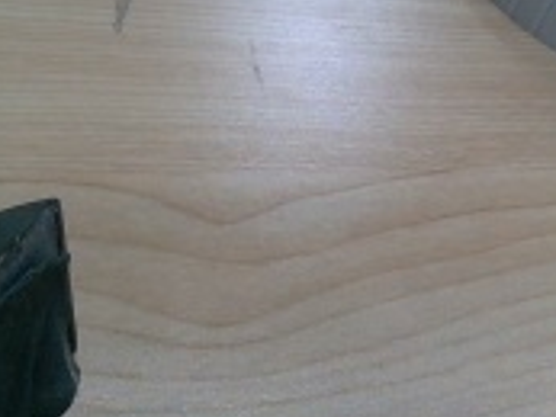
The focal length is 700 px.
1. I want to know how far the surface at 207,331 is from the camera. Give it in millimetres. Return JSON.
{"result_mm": 130}
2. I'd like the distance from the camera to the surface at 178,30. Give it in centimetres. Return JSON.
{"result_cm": 19.0}
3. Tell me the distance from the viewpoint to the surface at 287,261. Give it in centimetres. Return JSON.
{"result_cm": 14.4}
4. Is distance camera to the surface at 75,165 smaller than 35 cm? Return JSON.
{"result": true}
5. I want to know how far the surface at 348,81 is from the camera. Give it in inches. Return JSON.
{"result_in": 7.3}
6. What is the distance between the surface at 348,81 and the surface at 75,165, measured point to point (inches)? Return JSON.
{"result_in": 3.0}
